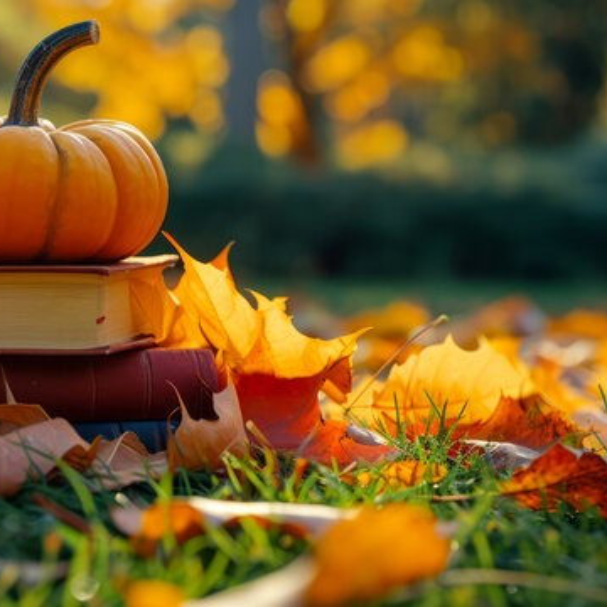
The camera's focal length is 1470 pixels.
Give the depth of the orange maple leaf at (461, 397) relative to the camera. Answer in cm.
84.9 centimetres.

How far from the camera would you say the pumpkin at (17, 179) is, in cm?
79.1 centimetres.

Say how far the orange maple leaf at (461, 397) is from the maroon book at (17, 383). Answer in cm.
25.8 centimetres.

